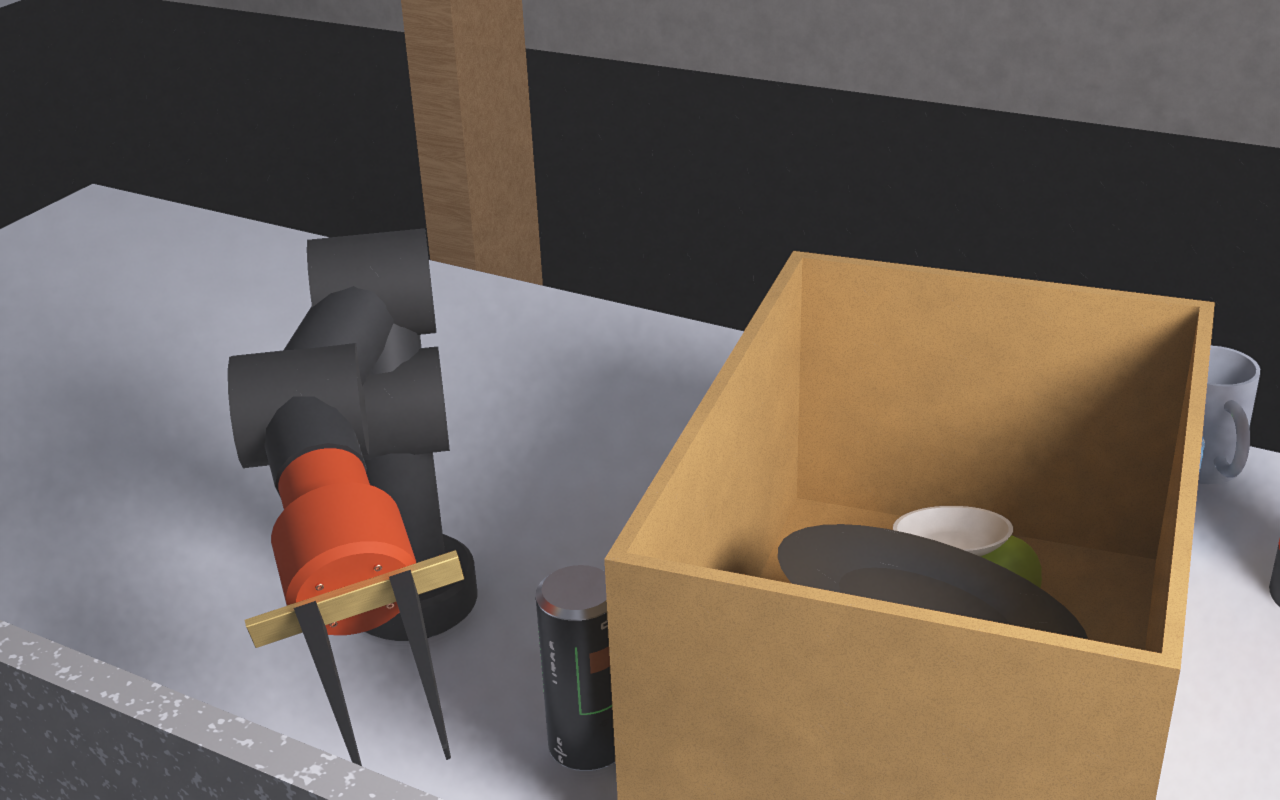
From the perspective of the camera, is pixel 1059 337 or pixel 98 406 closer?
pixel 1059 337

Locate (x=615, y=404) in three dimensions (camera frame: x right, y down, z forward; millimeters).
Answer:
(-22, 4, 1412)

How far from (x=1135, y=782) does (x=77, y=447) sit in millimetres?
961

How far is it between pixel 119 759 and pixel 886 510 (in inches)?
28.53

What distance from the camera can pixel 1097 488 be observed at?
46.14 inches

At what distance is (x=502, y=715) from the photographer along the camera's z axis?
3.497ft

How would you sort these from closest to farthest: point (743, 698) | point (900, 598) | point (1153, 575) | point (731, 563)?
point (743, 698) < point (900, 598) < point (731, 563) < point (1153, 575)

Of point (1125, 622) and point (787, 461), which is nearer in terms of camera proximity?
point (1125, 622)

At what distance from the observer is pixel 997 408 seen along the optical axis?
1167 mm

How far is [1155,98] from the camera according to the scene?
13.489 ft

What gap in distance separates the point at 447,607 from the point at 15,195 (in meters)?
3.327

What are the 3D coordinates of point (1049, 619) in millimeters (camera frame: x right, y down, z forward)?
(260, 139, 989)

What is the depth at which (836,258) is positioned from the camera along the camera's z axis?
1.156 m

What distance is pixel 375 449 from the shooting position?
1.062 metres

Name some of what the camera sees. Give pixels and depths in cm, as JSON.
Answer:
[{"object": "bowl", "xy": [958, 527], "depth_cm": 113.0}]

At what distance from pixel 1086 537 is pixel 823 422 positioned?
219 mm

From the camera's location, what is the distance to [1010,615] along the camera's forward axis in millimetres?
996

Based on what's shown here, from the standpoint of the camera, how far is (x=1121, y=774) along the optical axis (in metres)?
0.803
